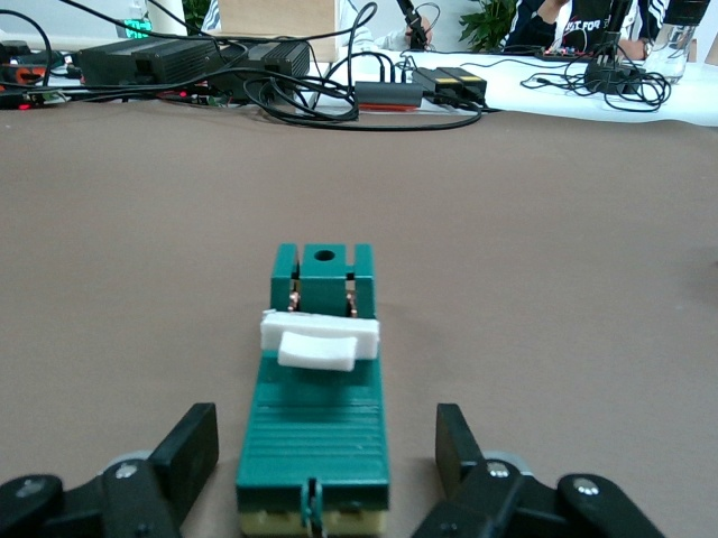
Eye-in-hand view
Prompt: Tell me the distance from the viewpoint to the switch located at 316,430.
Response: 132 millimetres

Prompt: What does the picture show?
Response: A robot gripper's black fingers are on either side of a green and white plastic device on a brown surface, with cables and electronics in the background.

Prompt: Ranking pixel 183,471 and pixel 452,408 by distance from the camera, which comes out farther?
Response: pixel 452,408

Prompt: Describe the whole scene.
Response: A green plastic device with a white sliding piece sits on a brown surface, between two black gripper fingers at the bottom of the view. Behind it, a white table holds tangled black cables and dark electronic boxes. People are partly visible at the far side, along with some green leaves.

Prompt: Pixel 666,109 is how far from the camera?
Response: 660 millimetres

